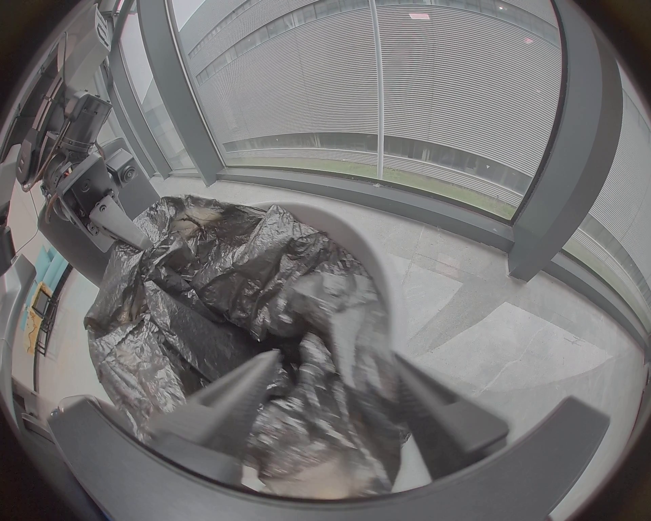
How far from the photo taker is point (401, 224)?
1.560 ft

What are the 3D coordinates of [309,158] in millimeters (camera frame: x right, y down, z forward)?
(-59, -401, 624)

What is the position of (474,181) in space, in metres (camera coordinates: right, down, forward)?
(0.412, -0.220, 0.365)

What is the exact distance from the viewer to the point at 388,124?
0.393m

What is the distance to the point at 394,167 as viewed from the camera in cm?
48.2

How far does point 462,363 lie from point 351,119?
664 millimetres

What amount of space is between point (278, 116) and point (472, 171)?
0.669 m

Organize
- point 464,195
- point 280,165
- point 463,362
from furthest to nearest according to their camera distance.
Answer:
point 280,165, point 464,195, point 463,362

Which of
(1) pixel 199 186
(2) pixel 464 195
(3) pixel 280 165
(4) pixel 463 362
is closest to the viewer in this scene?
(4) pixel 463 362

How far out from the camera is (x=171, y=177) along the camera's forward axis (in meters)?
1.493

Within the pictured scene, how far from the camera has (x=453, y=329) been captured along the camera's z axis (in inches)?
11.26

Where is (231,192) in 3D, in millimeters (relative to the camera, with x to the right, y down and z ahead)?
(-467, -345, 781)

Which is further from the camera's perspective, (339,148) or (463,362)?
(339,148)

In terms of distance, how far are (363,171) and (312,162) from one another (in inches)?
8.42

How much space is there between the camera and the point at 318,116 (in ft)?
1.547

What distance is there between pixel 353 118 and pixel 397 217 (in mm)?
327

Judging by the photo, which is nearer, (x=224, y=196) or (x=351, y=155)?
(x=351, y=155)

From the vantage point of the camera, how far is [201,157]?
2.598 ft

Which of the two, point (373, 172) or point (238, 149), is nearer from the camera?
point (373, 172)

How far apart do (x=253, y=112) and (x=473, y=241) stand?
3.017ft

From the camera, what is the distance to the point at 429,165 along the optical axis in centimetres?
41.7

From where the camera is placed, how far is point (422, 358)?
27.2cm

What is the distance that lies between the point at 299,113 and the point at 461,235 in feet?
2.124
